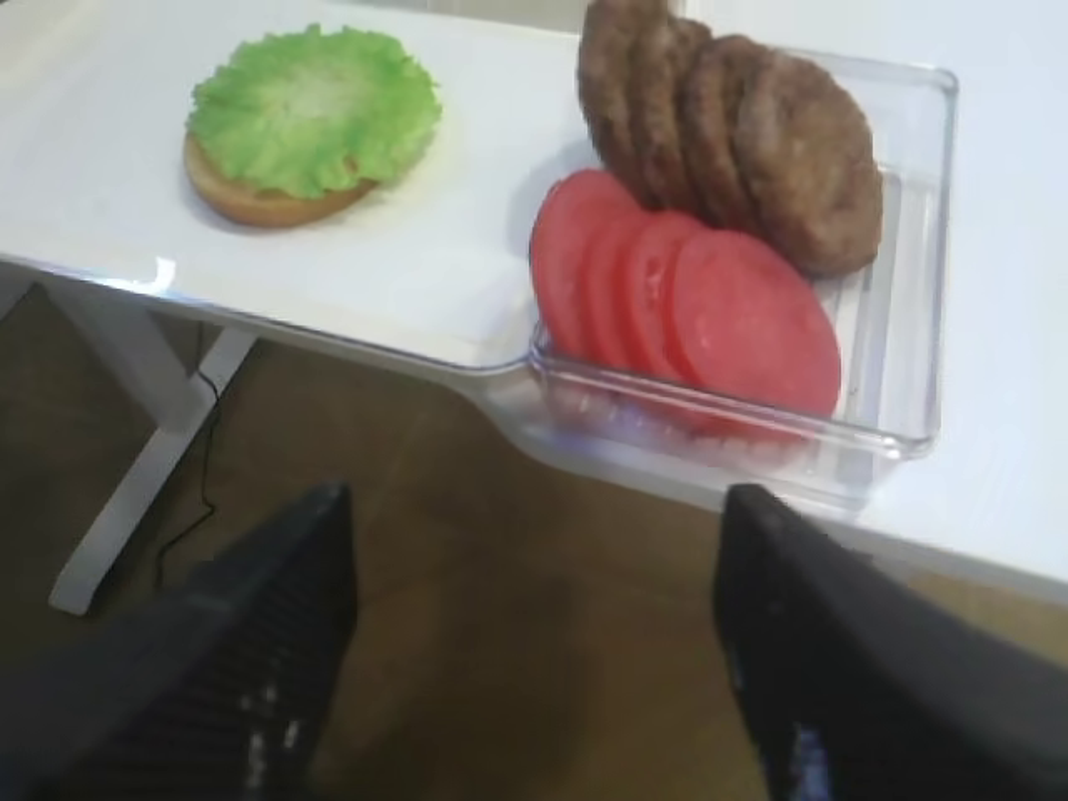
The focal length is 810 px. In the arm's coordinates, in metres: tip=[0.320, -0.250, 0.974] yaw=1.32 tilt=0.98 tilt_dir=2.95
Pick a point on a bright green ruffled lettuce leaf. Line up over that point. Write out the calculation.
Bright green ruffled lettuce leaf: pixel (312, 104)
Spot straight below the gripper: (571, 744)
Offset right in the picture ≈ -0.118 m
Offset up in the picture ≈ 0.283 m
Picture right, in the arm's axes = (cos(yaw), sin(yaw)) = (cos(1.32), sin(1.32)) = (0.248, 0.969)
Picture up, in the arm's axes = (-sin(yaw), cos(yaw)) = (-0.969, 0.248)
Move = offset right × picture right + offset up × picture up = -0.118 × (0.248, 0.969) + 0.283 × (-0.969, 0.248) = (-0.303, -0.044) m
Goal = tip + move = (0.320, -0.250) + (-0.303, -0.044) = (0.017, -0.294) m
Length of the move = √((-0.303)² + (-0.044)²) = 0.306 m
Lined up to begin with (within 0.02 m)? 0.306 ≥ 0.02, so no
